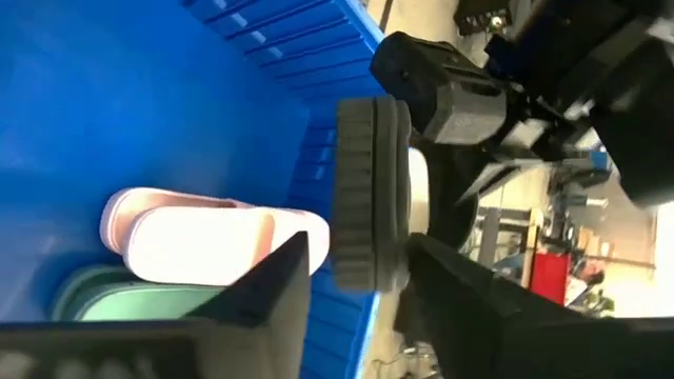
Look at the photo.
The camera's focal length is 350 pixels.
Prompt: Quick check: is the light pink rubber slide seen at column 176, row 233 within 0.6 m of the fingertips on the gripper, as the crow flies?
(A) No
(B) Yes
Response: B

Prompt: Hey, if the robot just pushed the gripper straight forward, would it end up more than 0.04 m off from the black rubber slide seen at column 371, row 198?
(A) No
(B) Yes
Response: A

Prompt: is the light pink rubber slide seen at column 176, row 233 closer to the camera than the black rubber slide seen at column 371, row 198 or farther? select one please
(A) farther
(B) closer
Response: A

